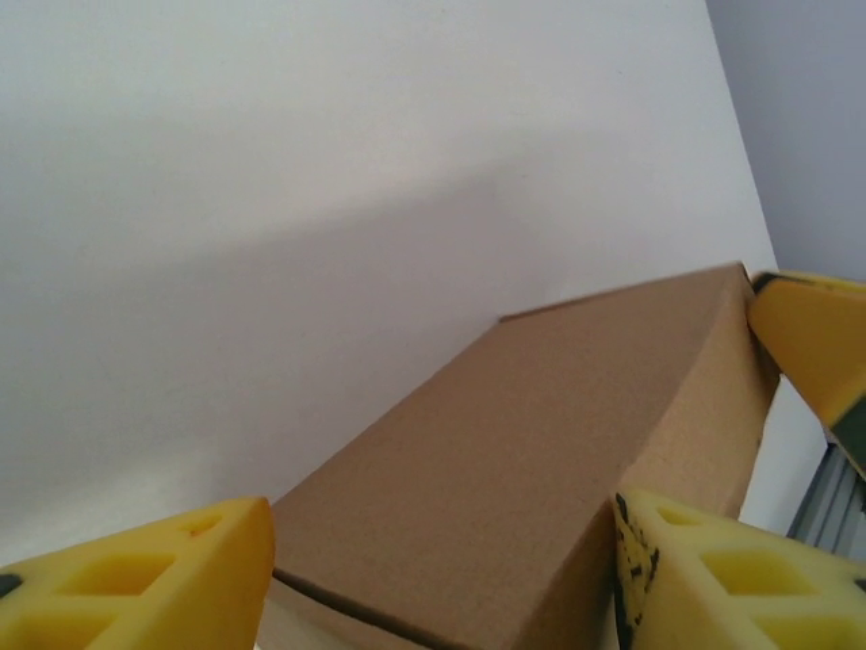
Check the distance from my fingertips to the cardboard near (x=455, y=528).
Looks like 0.010m.
